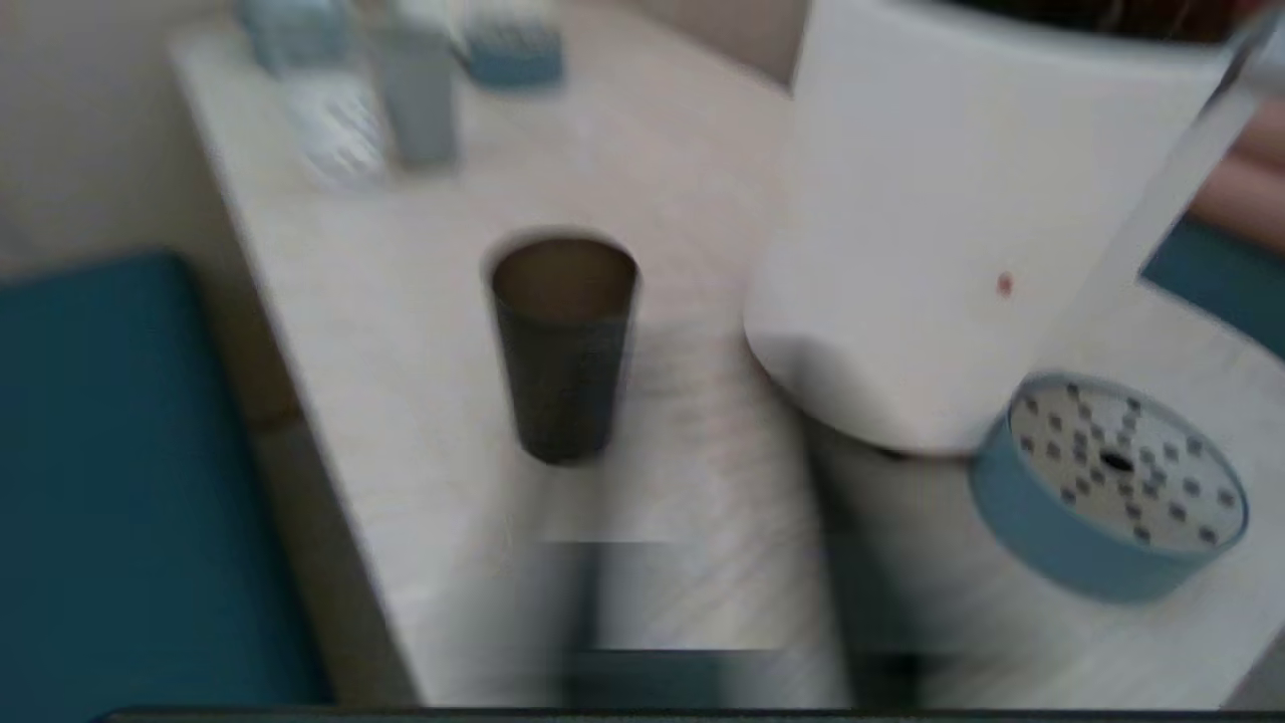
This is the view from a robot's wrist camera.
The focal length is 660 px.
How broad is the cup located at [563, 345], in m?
0.063
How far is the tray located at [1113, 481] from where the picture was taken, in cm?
34.5
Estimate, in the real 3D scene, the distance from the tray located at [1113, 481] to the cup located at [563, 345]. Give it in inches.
11.8
